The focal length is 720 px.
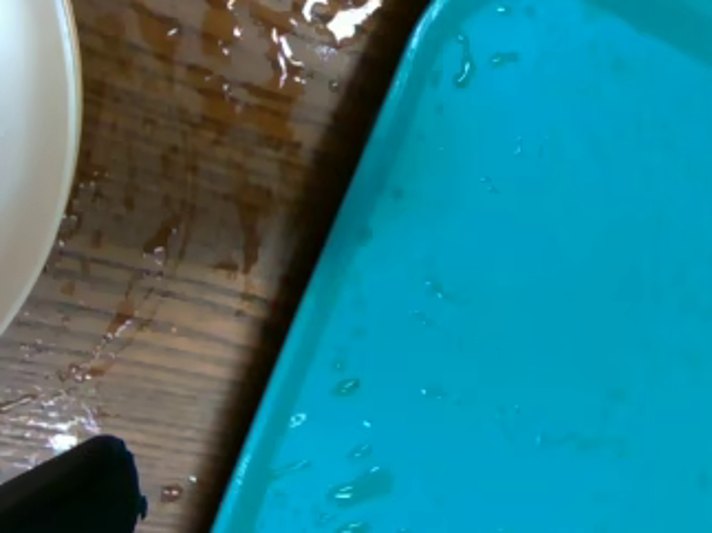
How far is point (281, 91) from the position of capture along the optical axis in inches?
7.67

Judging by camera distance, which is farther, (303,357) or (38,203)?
(303,357)

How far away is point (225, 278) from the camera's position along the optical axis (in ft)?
0.696

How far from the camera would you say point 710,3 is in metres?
0.198

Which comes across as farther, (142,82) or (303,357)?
(303,357)

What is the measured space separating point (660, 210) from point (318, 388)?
12.9 cm

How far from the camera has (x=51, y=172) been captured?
17.3 cm

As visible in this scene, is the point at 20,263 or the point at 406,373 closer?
the point at 20,263

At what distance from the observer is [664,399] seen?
0.877ft

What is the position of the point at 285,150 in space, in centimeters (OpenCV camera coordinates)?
(-1.8, -3.2, 20.1)

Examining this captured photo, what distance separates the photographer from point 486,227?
0.729ft

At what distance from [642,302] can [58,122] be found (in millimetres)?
191

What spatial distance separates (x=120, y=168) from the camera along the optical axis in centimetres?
19.4

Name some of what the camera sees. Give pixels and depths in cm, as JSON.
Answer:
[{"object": "tray", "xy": [655, 309], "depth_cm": 25.0}]

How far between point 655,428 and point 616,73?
0.144 metres

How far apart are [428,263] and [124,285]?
8.6cm

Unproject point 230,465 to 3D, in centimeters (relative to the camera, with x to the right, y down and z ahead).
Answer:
(-3.7, 6.2, 23.7)

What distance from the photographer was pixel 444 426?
0.247 m
